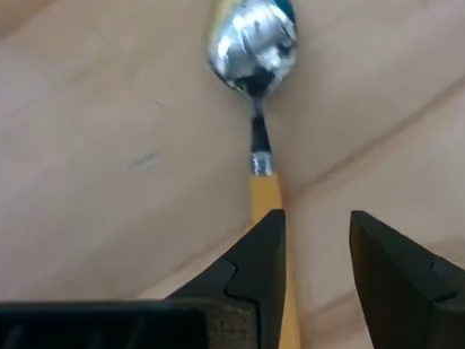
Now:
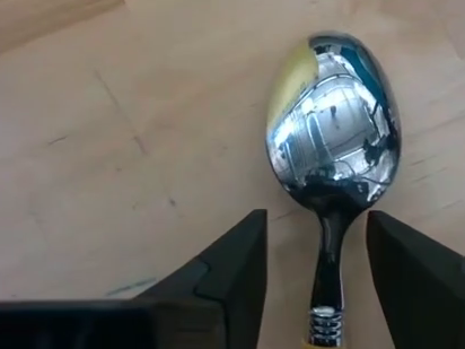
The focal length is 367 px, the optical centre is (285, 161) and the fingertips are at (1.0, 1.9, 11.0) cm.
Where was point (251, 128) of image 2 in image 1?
[199, 44]
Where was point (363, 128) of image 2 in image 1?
[278, 35]
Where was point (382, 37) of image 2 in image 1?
out of view
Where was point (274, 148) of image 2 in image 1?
[216, 56]
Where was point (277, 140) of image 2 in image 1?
[217, 50]
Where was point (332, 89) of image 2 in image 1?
[256, 7]
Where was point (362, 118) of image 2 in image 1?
[277, 28]
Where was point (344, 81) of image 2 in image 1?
[263, 3]
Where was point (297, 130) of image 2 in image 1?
[232, 41]
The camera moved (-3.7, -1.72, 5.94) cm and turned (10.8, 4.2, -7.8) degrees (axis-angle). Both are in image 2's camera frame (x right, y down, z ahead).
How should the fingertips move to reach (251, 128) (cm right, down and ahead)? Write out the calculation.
Match in image 1: (199, 44)
Lens distortion: small
With the camera's turn undone = (199, 44) rotated by (-10.8, -4.2, 7.8) degrees = (186, 103)
Parallax in x = 186 − 251 = -65 px
Pixels from centre = 186 − 285 = -99 px
Depth = (focal length × move right − pixels from centre × move ahead) / parallax = (367 × (-3.7) − (-99) × 5.94) / (-65) = (-1357.9 − (-588.06)) / (-65) = -769.84 / (-65) = 11.8 cm
Right of the camera = (x − centre x) × depth / focal length = (251 − 285) × 11.8 / 367 = -1.1 cm
Down from the camera = (y − centre y) × depth / focal length = (128 − 161) × 11.8 / 367 = -1.1 cm
Offset = (right, down, depth) − fingertips = (-1.1, -1.1, 11.8) − (1.0, 1.9, 11.0) = (-2.1, -3.0, 0.8) cm
Would closing now pinch that exact spot? no
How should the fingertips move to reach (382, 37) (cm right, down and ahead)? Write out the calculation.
Match in image 1: out of view, so can't triangulate
Depth by eye ≈ 12.5 cm
Right of the camera = (x − centre x) × depth / focal length = (382 − 285) × 12.5 / 367 = 3.3 cm
Down from the camera = (y − centre y) × depth / focal length = (37 − 161) × 12.5 / 367 = -4.2 cm
Offset = (right, down, depth) − fingertips = (3.3, -4.2, 12.5) − (1.0, 1.9, 11.0) = (2.3, -6.1, 1.5) cm
Would closing now pinch that exact spot? no
